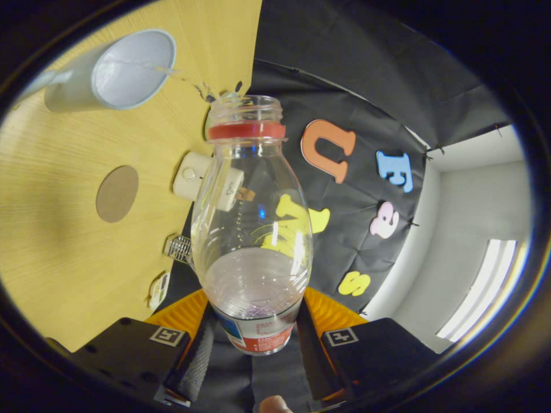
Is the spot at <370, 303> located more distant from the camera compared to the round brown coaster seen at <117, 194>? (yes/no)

yes

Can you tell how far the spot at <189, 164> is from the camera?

about 413 mm

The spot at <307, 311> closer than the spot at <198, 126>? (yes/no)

yes

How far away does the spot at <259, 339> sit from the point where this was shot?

about 89 mm

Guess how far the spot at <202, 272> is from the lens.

about 81 mm

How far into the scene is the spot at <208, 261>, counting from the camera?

about 78 mm

